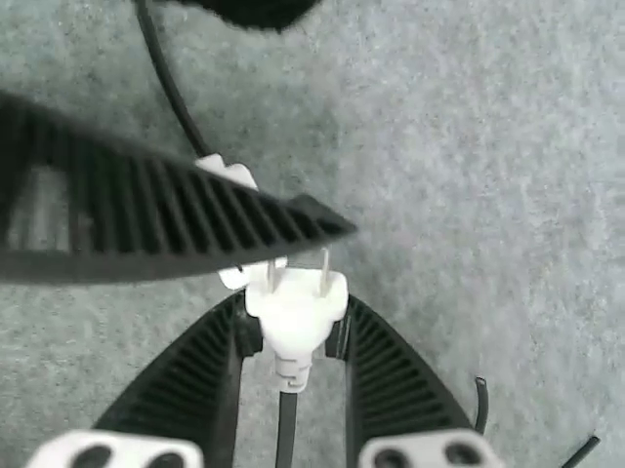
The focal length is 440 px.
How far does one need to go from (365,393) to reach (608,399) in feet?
0.928

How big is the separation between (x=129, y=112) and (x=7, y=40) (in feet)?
0.171

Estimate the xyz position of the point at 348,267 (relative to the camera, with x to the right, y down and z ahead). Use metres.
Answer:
(0.013, 0.017, 0.227)

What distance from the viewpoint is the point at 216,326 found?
106mm

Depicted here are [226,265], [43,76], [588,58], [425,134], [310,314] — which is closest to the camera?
[226,265]

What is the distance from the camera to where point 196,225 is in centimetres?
6.9

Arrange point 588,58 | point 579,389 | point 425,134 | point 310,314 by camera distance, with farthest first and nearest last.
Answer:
1. point 579,389
2. point 588,58
3. point 425,134
4. point 310,314

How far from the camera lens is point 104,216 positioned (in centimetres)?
6.1

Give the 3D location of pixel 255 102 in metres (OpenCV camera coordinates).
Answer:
(-0.031, -0.061, 0.204)

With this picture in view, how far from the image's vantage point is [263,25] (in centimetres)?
8.7

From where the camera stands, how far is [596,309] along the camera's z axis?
28.0 centimetres

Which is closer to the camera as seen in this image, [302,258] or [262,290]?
[262,290]

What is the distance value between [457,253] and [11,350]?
21.9 cm

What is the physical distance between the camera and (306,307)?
0.359ft

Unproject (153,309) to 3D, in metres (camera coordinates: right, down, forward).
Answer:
(-0.077, 0.035, 0.202)

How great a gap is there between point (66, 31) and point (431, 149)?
6.88 inches

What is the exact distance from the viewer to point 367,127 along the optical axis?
221 millimetres

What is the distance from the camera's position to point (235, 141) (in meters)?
0.204

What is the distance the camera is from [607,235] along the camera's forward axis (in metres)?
0.276

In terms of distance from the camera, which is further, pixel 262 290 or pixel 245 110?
pixel 245 110

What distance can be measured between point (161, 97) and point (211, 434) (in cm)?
15.6

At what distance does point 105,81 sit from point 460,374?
9.24 inches

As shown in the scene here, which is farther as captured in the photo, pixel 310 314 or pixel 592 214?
pixel 592 214
